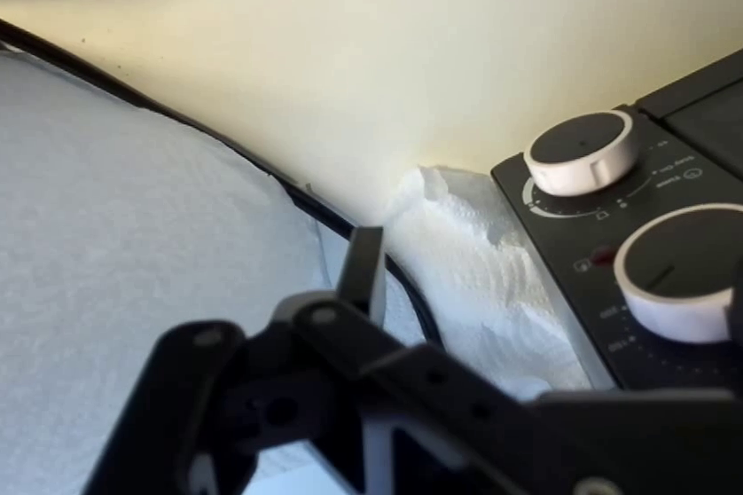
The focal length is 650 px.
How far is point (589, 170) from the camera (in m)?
0.227
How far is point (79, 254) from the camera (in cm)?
19.7
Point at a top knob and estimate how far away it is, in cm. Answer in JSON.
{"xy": [581, 154], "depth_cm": 22.9}
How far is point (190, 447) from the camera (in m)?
0.084
